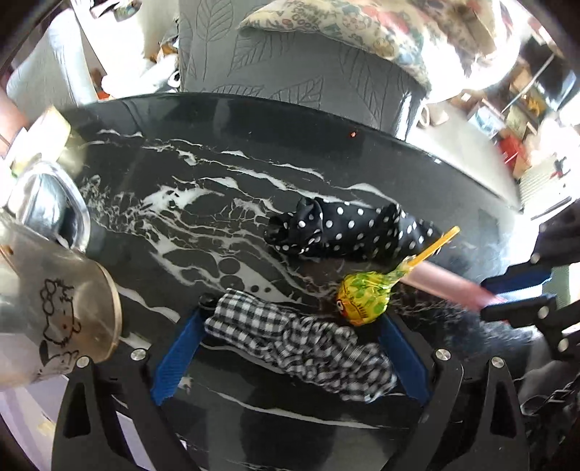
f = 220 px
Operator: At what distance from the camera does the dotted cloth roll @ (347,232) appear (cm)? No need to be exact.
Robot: About 10 cm.
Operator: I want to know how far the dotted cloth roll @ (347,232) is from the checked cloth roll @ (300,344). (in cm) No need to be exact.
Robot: About 6 cm.
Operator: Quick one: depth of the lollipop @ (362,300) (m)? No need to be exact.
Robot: About 0.10 m.
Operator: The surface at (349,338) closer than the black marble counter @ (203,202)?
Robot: Yes.
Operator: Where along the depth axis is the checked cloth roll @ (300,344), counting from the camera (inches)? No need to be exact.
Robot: About 4 in.
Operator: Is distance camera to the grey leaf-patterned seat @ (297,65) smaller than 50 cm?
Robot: Yes.
